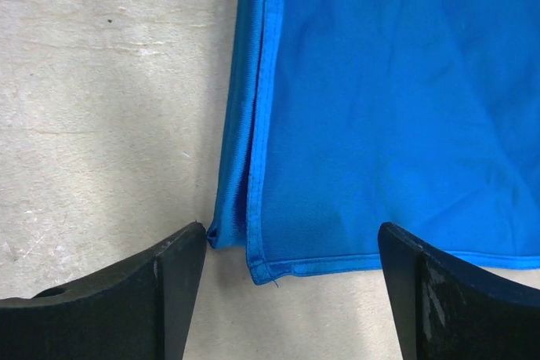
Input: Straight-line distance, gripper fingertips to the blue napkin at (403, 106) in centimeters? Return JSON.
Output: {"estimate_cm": 9.2}
